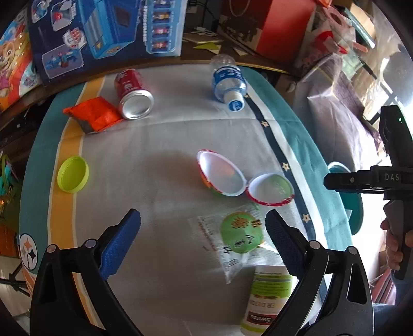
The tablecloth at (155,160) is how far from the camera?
20.9 cm

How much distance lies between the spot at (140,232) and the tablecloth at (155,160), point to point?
9.6 cm

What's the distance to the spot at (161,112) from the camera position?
25.4 cm

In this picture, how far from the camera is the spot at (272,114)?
29.8 cm

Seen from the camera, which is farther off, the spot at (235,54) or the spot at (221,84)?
The spot at (235,54)

